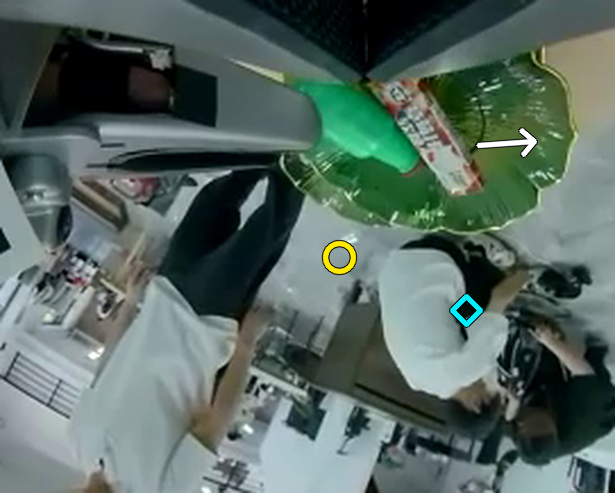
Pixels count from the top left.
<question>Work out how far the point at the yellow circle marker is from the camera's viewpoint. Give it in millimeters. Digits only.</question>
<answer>2120</answer>
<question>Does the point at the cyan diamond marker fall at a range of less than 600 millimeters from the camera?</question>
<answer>No</answer>
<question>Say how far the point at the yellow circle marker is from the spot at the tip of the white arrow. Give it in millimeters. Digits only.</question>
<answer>1970</answer>
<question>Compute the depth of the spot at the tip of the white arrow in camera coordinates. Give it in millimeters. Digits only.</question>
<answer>156</answer>
